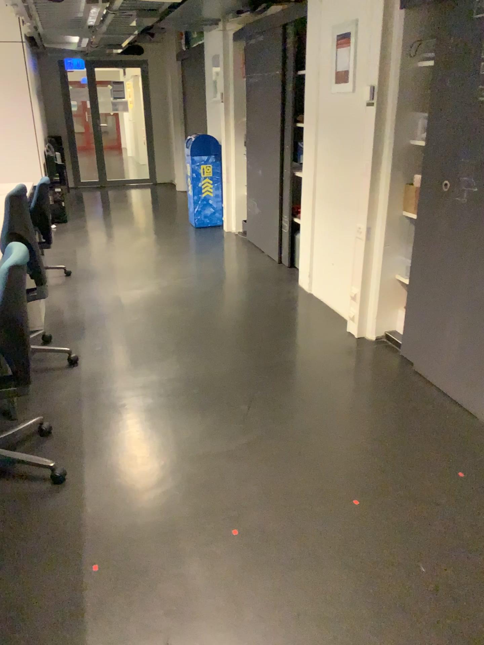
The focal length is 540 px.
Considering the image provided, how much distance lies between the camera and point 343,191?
12.0 feet

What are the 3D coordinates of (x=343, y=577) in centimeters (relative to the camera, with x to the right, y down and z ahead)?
(33, 86, 176)

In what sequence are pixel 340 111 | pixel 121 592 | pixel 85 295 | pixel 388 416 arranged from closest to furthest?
pixel 121 592 < pixel 388 416 < pixel 340 111 < pixel 85 295

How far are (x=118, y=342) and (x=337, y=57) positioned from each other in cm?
232

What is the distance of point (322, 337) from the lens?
3.55 metres

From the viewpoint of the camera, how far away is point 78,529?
198 centimetres

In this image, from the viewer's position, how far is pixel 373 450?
2.40m

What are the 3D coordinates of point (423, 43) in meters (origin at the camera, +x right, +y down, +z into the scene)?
(0.98, -1.46, 2.87)

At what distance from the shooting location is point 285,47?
440cm

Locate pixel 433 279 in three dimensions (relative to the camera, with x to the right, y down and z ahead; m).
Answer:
(1.03, -0.19, 2.87)

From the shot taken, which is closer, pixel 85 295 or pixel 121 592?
pixel 121 592

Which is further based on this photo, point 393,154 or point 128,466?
point 393,154

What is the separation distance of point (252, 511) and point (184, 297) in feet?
7.96

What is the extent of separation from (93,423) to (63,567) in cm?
88

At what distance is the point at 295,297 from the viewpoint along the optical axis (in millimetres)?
4270

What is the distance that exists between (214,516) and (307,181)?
9.08ft

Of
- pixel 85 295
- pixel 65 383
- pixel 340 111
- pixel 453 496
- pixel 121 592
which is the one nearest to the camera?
pixel 121 592

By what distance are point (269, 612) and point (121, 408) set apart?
139cm

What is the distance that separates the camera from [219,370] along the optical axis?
10.3 ft

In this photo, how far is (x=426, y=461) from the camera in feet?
7.60

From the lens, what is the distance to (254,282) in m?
4.62

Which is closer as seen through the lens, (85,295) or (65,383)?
(65,383)

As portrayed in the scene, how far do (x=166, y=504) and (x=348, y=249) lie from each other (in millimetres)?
2237
